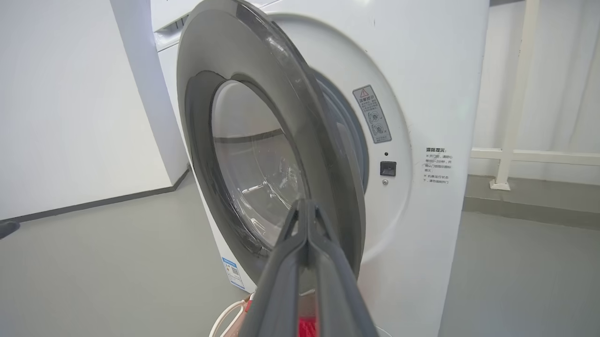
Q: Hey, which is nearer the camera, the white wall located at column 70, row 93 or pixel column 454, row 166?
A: pixel column 454, row 166
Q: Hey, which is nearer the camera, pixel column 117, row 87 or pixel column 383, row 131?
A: pixel column 383, row 131
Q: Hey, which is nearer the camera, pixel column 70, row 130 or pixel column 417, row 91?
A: pixel column 417, row 91
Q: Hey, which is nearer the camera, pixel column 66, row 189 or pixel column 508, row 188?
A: pixel column 508, row 188
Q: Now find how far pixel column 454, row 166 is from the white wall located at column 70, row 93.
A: 179.0 centimeters
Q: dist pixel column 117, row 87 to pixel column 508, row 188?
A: 194.8 centimeters
